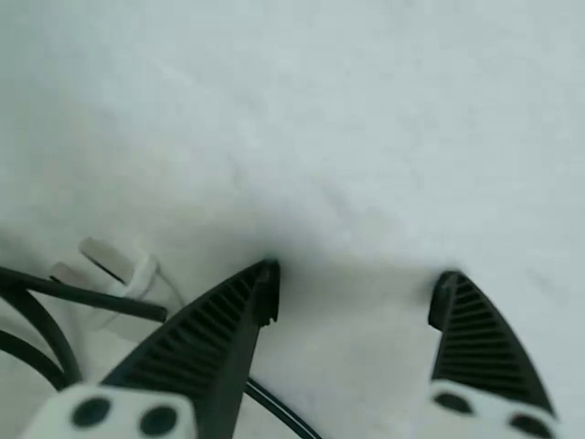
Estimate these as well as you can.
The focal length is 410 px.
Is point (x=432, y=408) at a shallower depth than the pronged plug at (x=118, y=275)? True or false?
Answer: true
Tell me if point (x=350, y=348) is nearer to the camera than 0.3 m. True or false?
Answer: true
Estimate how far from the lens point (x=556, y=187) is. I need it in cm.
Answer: The depth is 13.4 cm.
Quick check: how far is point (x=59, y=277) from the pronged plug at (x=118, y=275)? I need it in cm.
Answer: Close to 2.1 cm.
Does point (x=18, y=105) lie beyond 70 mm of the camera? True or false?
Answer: true
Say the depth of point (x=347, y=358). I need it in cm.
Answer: It's about 16.9 cm away.
